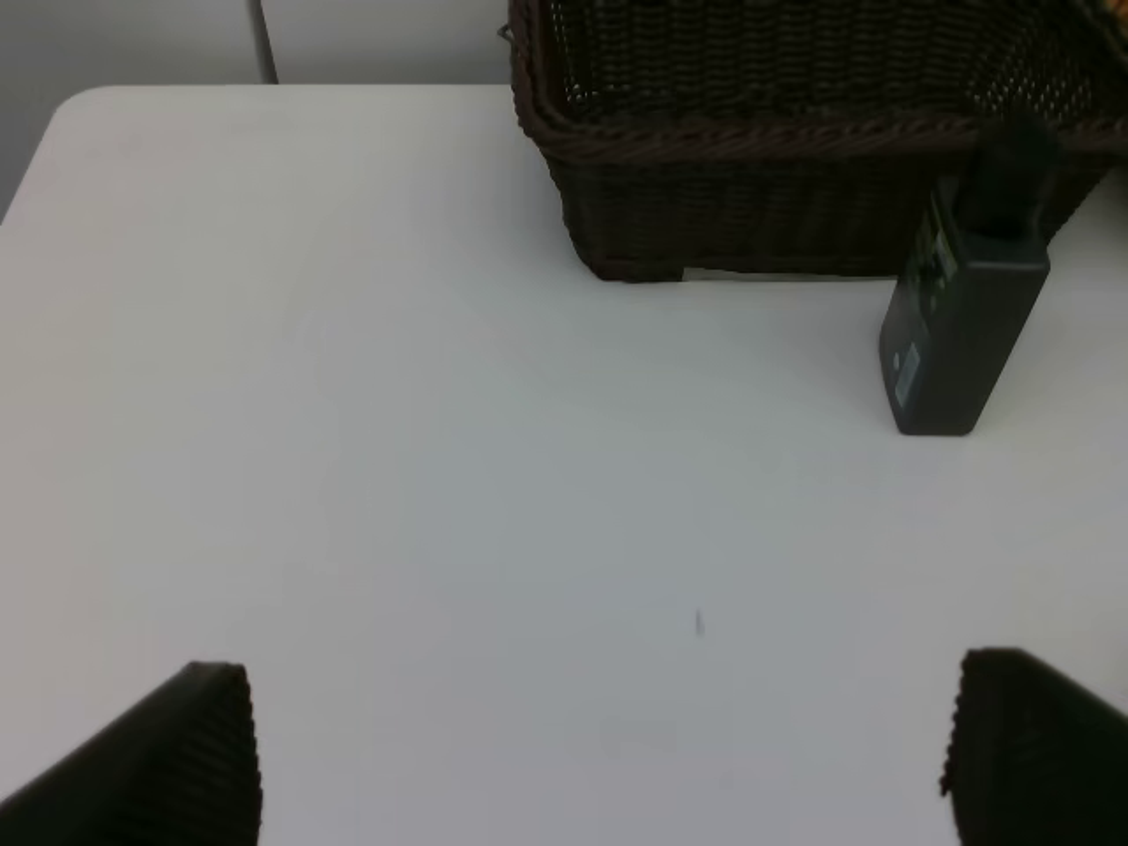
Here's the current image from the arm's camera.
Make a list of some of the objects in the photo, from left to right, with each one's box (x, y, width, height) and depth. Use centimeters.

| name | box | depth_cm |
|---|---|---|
| dark brown wicker basket | [509, 0, 619, 280] | 45.6 |
| black bottle | [879, 115, 184, 320] | 40.2 |

